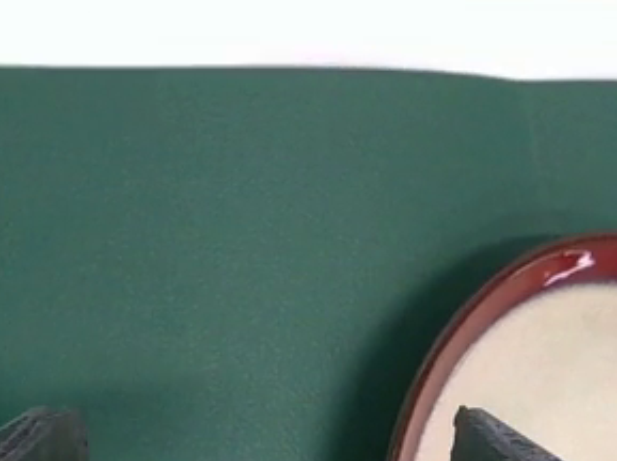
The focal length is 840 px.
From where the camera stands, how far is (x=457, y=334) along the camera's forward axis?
246 millimetres

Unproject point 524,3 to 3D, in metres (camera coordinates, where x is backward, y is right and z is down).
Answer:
(-0.320, 0.078, -0.082)

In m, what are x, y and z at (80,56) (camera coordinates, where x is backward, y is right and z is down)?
(-0.238, -0.064, -0.048)

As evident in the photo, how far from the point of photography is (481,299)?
0.823 feet

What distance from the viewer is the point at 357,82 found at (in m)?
0.277

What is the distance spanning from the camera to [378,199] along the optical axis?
270 mm

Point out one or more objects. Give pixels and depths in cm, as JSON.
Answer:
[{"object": "placemat", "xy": [176, 276], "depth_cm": 23.4}]

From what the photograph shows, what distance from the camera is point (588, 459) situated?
27.2cm

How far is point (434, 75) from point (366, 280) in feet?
0.255

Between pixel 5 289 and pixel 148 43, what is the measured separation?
8.4cm

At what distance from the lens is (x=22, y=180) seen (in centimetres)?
22.2

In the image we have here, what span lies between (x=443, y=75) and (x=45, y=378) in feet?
0.545

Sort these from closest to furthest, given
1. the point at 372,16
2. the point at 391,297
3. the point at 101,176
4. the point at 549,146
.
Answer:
the point at 101,176 → the point at 391,297 → the point at 372,16 → the point at 549,146

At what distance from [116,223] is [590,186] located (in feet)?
0.576

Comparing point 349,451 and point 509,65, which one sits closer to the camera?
point 349,451

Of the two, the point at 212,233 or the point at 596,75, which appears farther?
the point at 596,75

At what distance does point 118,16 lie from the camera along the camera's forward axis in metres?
0.246

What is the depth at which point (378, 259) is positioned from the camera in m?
0.265
